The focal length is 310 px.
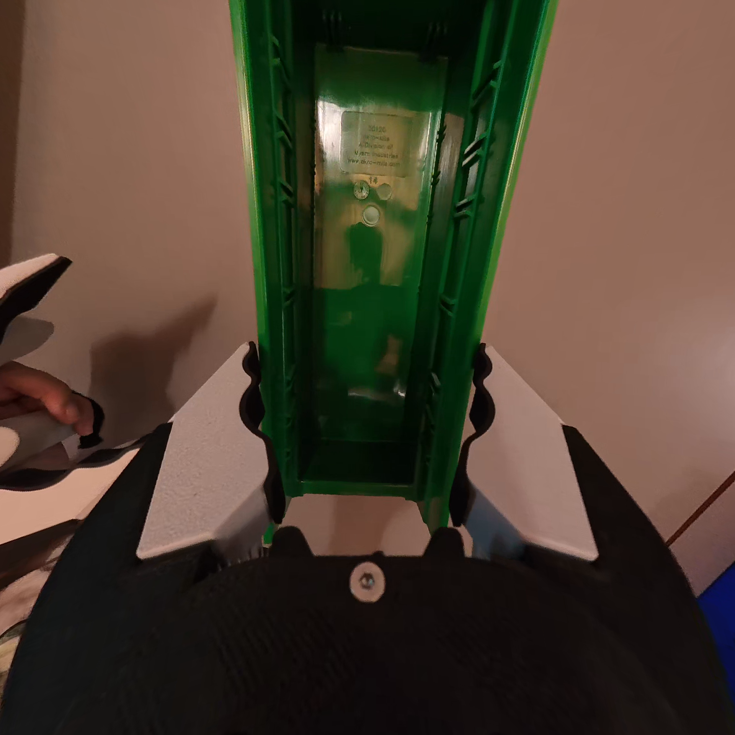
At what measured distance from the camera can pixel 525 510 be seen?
6.4 centimetres

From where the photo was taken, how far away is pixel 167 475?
0.071 meters

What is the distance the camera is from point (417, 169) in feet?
0.567

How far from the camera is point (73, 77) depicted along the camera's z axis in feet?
0.654

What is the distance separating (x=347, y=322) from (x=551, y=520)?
0.157 meters

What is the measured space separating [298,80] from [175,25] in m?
0.129

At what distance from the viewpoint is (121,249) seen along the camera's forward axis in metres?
0.238

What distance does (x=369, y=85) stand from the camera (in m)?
0.160

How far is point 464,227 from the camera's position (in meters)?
0.138

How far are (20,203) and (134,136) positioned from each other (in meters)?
0.102

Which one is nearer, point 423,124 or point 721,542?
point 423,124

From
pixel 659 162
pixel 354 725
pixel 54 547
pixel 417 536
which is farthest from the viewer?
pixel 417 536

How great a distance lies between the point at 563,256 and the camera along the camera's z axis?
0.248 m

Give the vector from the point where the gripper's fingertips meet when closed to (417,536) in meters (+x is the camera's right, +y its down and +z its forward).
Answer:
(0.058, 0.209, 0.203)

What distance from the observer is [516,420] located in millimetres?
87

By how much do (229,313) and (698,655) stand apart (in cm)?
28.2

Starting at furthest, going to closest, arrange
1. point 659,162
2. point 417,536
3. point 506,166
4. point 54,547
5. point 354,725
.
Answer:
point 417,536 > point 659,162 > point 54,547 > point 506,166 > point 354,725

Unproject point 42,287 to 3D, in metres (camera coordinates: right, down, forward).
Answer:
(-0.141, -0.035, 0.133)

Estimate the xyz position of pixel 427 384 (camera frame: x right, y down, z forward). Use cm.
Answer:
(3.5, 1.0, 17.9)

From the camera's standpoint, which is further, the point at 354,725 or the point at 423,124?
the point at 423,124

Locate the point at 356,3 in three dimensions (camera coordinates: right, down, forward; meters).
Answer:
(-0.005, -0.160, 0.135)

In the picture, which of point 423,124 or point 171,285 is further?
point 171,285

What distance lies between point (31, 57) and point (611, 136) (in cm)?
38.7

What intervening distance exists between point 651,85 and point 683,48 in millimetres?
24

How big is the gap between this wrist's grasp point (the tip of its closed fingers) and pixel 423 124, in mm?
121

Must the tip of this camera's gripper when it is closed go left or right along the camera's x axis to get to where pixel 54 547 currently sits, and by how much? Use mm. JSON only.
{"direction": "left", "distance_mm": 145}

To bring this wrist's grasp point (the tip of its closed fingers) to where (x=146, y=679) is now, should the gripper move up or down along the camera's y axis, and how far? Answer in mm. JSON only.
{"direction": "down", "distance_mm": 55}
